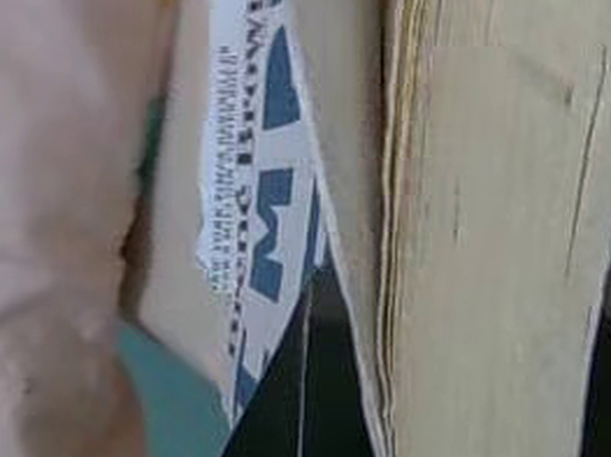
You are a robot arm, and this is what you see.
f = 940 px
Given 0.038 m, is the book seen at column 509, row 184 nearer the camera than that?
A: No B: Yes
A

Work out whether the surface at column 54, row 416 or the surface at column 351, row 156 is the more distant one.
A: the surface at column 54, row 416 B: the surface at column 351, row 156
A

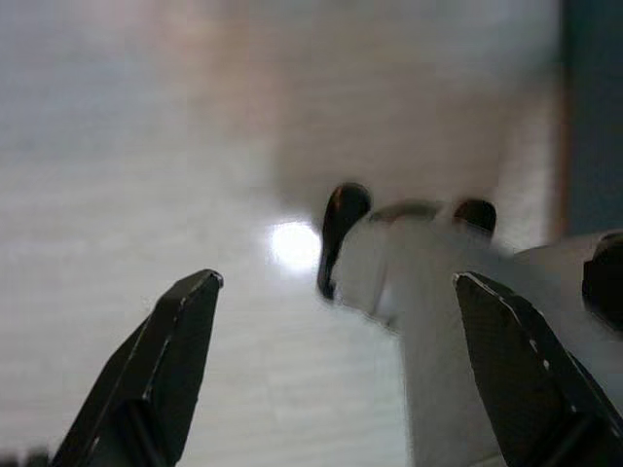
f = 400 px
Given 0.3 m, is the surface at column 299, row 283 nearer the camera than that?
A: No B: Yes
A

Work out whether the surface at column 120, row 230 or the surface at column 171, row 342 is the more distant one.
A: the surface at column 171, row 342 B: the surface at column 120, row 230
B

